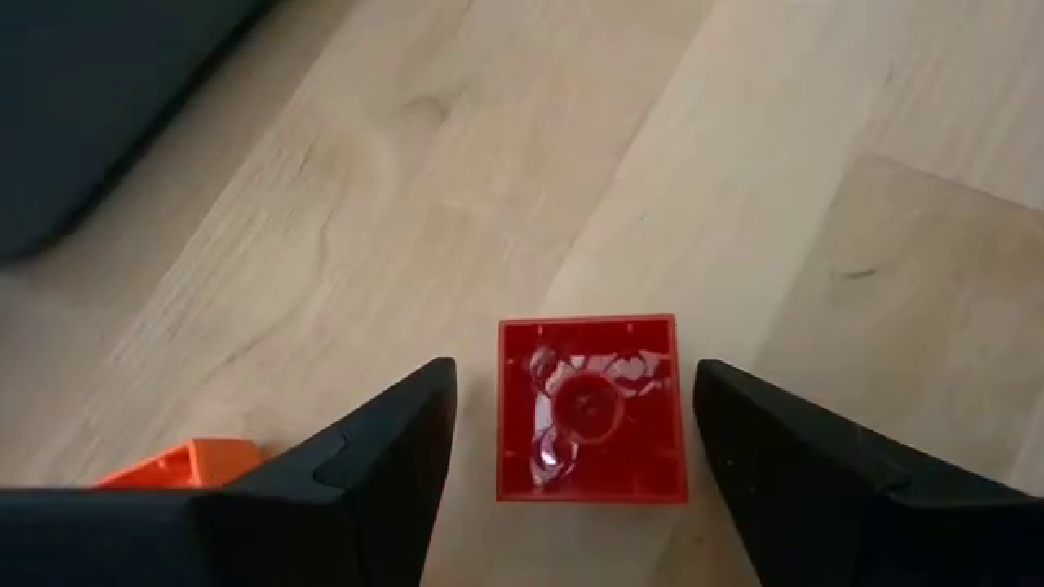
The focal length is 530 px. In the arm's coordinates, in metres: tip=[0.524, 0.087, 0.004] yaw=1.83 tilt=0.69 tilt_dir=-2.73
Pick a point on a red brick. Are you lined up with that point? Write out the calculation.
Red brick: pixel (589, 406)
Going straight down, the gripper lands at: (575, 390)
Offset right in the image ≈ 0.004 m
Offset up in the image ≈ -0.006 m
Image right, in the arm's axes = (cos(yaw), sin(yaw)) = (cos(1.83), sin(1.83)) = (-0.256, 0.967)
Image up, in the arm's axes = (-sin(yaw), cos(yaw)) = (-0.967, -0.256)
Move = offset right × image right + offset up × image up = 0.004 × (-0.256, 0.967) + (-0.006) × (-0.967, -0.256) = (0.005, 0.005) m
Target = tip + move = (0.524, 0.087) + (0.005, 0.005) = (0.529, 0.092) m
Length of the move = √(0.005² + 0.005²) = 0.007 m
Lined up (within 0.02 m)? 0.007 < 0.02, so yes
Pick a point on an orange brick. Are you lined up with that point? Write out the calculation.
Orange brick: pixel (180, 467)
Going straight down, the gripper lands at: (575, 390)
Offset right in the image ≈ -0.075 m
Offset up in the image ≈ -0.015 m
Image right, in the arm's axes = (cos(yaw), sin(yaw)) = (cos(1.83), sin(1.83)) = (-0.256, 0.967)
Image up, in the arm's axes = (-sin(yaw), cos(yaw)) = (-0.967, -0.256)
Move = offset right × image right + offset up × image up = -0.075 × (-0.256, 0.967) + (-0.015) × (-0.967, -0.256) = (0.034, -0.069) m
Target = tip + move = (0.524, 0.087) + (0.034, -0.069) = (0.558, 0.018) m
Length of the move = √(0.034² + (-0.069)²) = 0.077 m
Lined up (within 0.02 m)? 0.077 ≥ 0.02, so no
